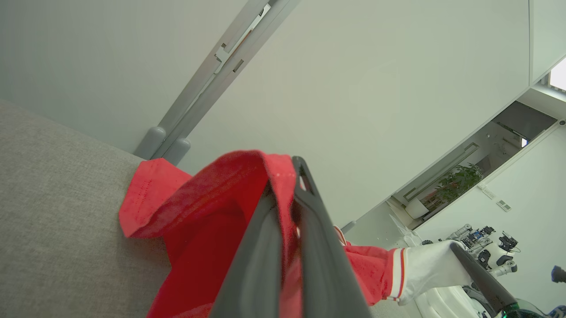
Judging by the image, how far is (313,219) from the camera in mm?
73

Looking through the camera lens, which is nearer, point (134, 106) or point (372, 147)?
point (134, 106)

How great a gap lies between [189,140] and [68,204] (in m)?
0.425

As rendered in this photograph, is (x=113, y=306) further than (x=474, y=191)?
No

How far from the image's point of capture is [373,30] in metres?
0.547

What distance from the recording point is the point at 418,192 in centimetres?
500.6

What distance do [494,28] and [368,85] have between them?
0.459 meters

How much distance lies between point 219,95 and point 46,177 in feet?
1.304

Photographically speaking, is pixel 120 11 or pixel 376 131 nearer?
pixel 120 11

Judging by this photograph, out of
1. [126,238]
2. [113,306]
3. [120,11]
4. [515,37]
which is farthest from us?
[515,37]

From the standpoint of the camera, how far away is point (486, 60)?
2.344 feet

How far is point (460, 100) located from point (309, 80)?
0.648 m

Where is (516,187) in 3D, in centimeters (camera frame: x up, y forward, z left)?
(-53.3, 310.0, -354.9)

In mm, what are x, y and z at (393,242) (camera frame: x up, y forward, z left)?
(-1145, 2702, -1410)

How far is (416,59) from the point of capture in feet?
2.089

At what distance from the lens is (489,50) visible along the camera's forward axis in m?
0.694

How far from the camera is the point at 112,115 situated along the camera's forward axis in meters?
0.486

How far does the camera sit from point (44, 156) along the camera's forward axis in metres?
0.187

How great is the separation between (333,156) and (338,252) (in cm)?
74.5

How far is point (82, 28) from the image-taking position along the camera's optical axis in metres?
0.380

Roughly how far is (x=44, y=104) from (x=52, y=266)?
0.489 meters

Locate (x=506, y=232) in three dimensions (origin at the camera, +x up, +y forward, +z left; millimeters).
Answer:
(-1146, 2932, -3214)

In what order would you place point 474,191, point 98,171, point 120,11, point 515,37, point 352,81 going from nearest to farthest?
1. point 98,171
2. point 120,11
3. point 352,81
4. point 515,37
5. point 474,191
